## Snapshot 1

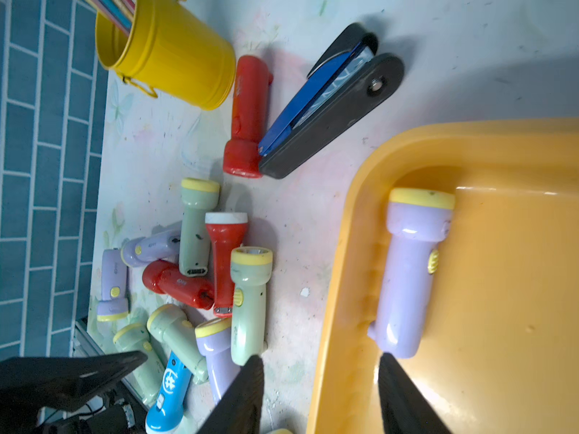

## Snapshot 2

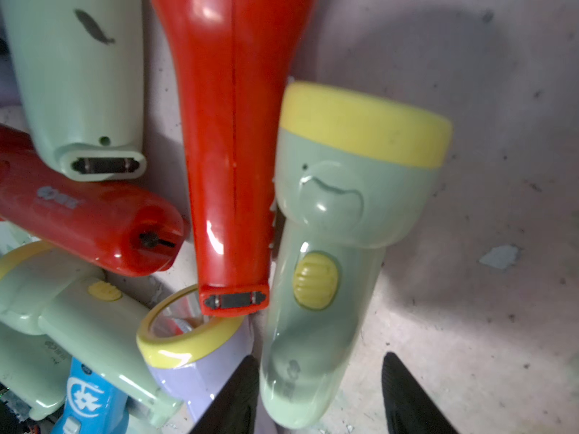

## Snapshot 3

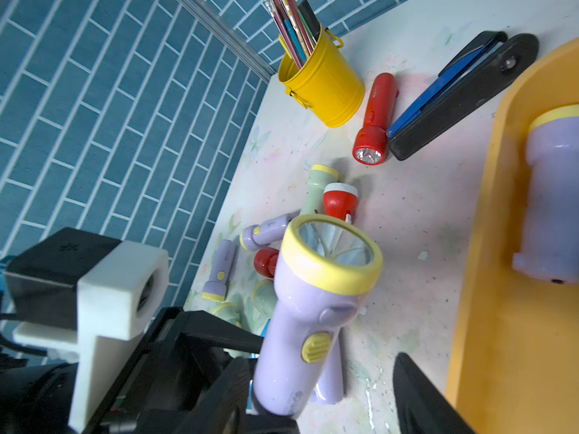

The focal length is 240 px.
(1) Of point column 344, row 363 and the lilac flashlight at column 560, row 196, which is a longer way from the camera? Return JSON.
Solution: {"estimate": "point column 344, row 363"}
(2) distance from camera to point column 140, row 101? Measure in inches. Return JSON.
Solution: {"estimate_in": 25.6}
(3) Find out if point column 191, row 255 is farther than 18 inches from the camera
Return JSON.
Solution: {"estimate": true}
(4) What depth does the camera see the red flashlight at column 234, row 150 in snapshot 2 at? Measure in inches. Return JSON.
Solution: {"estimate_in": 2.9}
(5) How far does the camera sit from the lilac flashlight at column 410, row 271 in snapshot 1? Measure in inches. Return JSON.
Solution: {"estimate_in": 6.7}
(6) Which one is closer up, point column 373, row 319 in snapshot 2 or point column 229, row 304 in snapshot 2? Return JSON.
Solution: {"estimate": "point column 229, row 304 in snapshot 2"}
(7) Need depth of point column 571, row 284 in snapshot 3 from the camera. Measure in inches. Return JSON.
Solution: {"estimate_in": 6.4}
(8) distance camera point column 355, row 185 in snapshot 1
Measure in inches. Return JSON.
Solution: {"estimate_in": 6.4}
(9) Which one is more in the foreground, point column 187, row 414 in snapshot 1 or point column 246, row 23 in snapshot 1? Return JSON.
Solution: {"estimate": "point column 246, row 23 in snapshot 1"}
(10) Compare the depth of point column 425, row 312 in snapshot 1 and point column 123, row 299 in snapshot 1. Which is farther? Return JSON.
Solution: {"estimate": "point column 123, row 299 in snapshot 1"}
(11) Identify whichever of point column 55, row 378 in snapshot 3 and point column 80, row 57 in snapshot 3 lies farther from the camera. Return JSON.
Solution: {"estimate": "point column 80, row 57 in snapshot 3"}
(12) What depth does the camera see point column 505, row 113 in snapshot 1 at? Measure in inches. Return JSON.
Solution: {"estimate_in": 6.8}
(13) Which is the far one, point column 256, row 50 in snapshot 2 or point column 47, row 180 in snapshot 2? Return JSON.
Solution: {"estimate": "point column 47, row 180 in snapshot 2"}
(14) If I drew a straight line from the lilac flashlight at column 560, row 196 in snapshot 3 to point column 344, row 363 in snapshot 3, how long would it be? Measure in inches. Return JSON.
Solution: {"estimate_in": 10.0}
